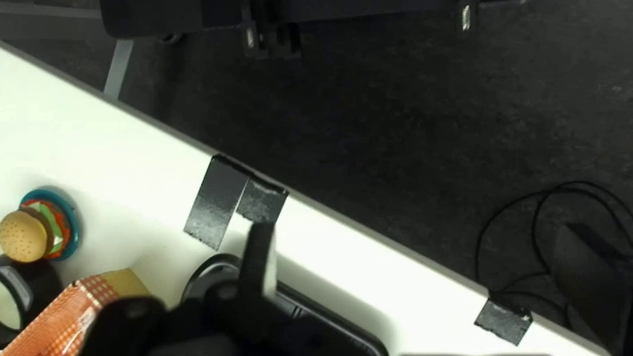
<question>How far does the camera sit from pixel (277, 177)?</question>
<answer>1.440 m</answer>
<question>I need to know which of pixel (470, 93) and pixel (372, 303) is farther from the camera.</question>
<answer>pixel (470, 93)</answer>
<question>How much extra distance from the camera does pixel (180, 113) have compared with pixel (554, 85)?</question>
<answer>0.284 m</answer>
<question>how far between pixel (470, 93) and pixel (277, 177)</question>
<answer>0.553 m</answer>
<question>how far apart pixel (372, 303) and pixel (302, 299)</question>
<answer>0.078 m</answer>
